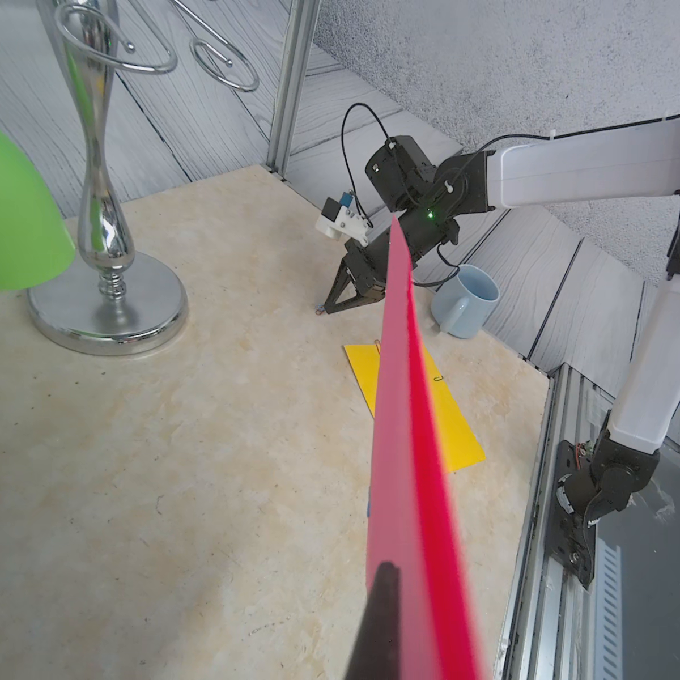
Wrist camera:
How wide should I open the fingers to get around the light blue mug? In inches, please. Format: JSON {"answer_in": 3.7}
What's the z-distance of the light blue mug from the camera? In inches, please. Format: JSON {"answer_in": 24.6}
